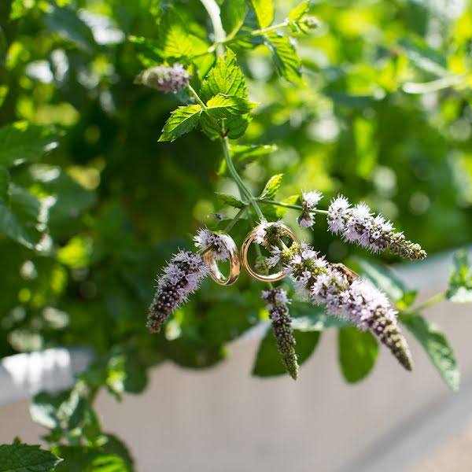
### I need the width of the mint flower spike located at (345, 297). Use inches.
roughly 0.6 in

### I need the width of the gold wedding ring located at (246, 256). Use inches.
roughly 0.8 in

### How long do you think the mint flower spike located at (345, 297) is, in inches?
roughly 2.3 in

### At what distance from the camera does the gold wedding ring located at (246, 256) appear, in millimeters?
roughly 379 mm

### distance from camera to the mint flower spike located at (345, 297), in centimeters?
roughly 34.9 cm

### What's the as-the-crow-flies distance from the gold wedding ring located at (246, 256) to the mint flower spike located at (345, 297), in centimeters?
roughly 4.7 cm

